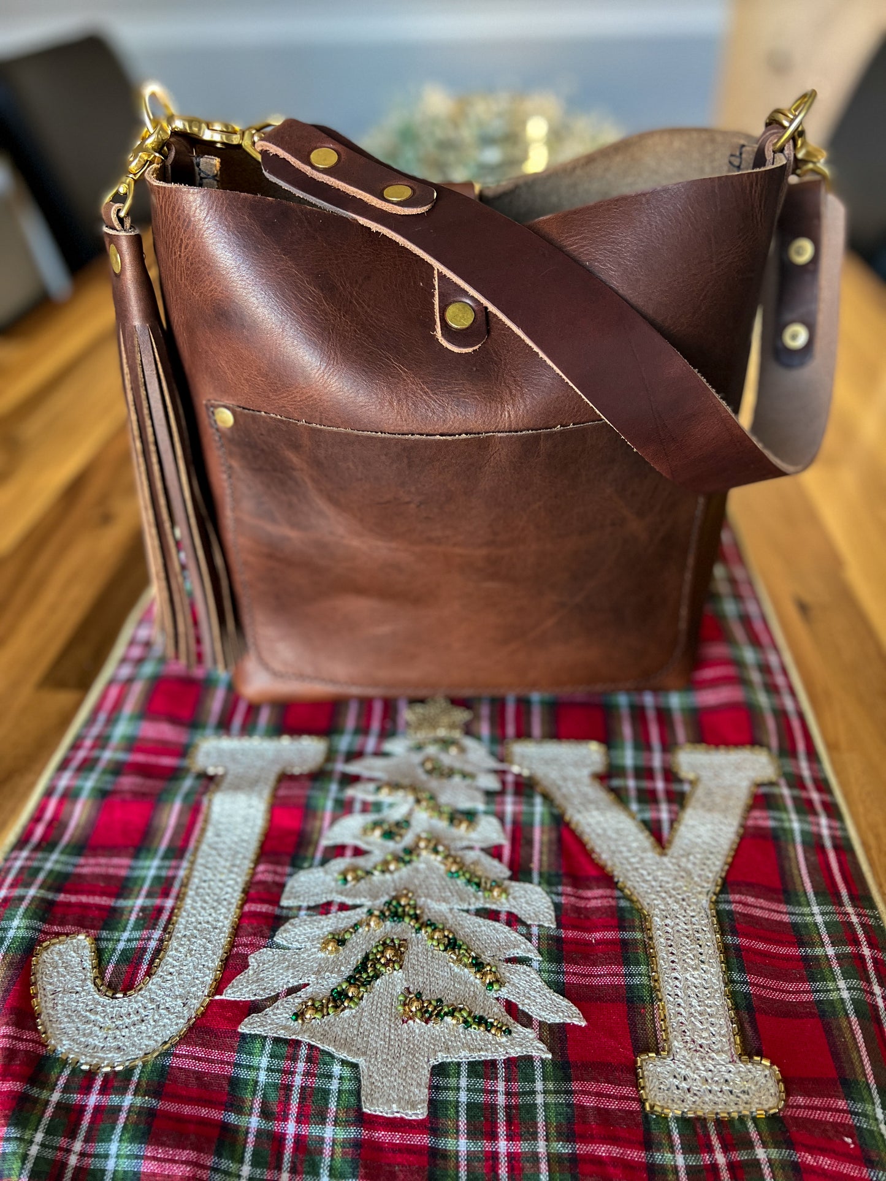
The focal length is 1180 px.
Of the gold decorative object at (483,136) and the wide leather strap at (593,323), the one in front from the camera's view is the wide leather strap.
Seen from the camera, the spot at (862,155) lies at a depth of 1082 mm.
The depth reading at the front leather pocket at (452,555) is 569 mm.
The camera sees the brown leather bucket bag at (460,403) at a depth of 528 mm.
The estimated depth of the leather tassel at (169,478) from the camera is 570 mm.
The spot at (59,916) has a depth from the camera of 530 mm.
